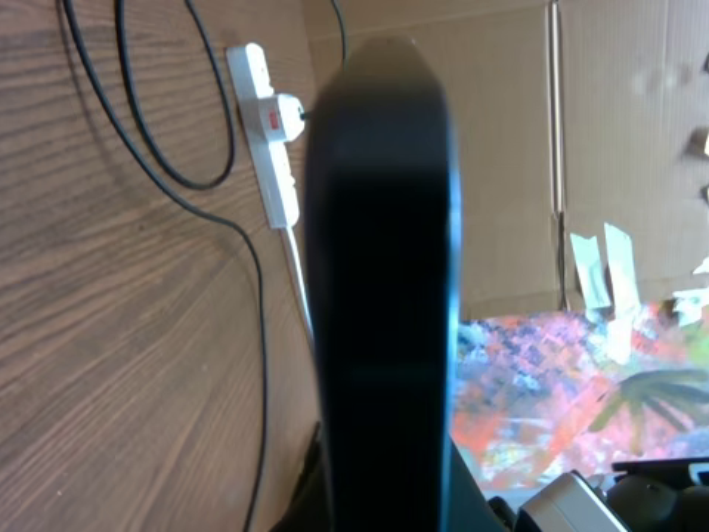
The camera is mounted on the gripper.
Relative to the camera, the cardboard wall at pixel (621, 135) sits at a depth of 86 cm.
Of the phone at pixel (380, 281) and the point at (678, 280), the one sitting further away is the point at (678, 280).
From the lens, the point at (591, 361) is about 104 cm away.
